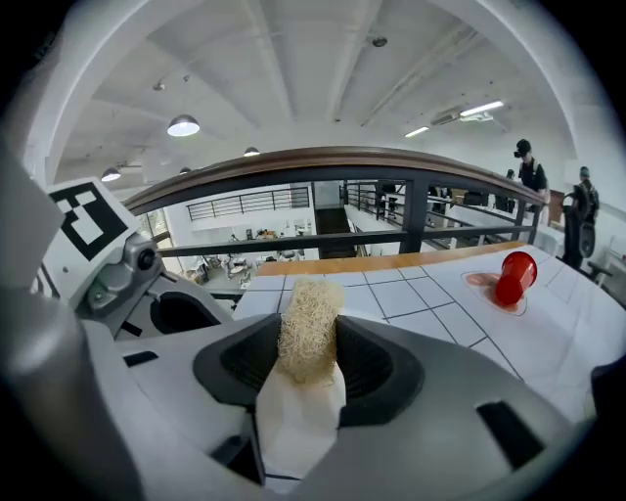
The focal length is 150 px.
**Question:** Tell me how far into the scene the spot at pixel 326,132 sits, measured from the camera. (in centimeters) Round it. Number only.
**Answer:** 474

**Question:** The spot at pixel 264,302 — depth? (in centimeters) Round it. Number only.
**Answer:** 21

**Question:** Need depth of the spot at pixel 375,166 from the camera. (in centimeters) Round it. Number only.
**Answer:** 32

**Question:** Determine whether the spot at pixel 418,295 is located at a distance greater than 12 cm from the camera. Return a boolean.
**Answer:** True

